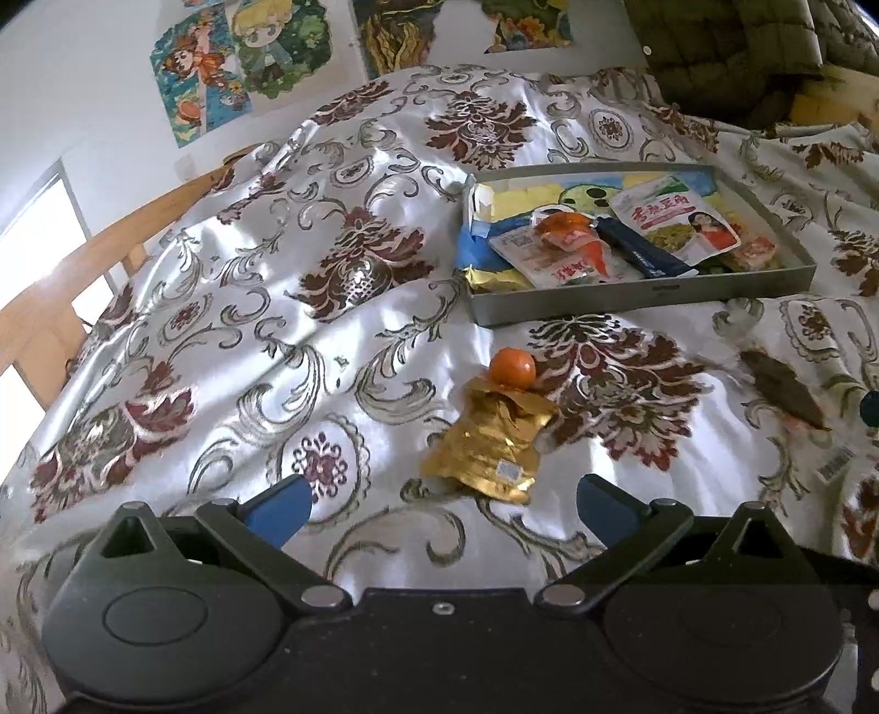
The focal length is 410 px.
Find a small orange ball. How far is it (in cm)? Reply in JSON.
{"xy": [511, 368], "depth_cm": 28.2}
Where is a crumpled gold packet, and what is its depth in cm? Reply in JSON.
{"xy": [491, 440], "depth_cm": 24.1}
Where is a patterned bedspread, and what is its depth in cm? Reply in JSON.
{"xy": [263, 308], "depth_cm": 37.5}
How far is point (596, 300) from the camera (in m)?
0.322
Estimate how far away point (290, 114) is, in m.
0.826
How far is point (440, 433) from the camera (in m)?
0.260
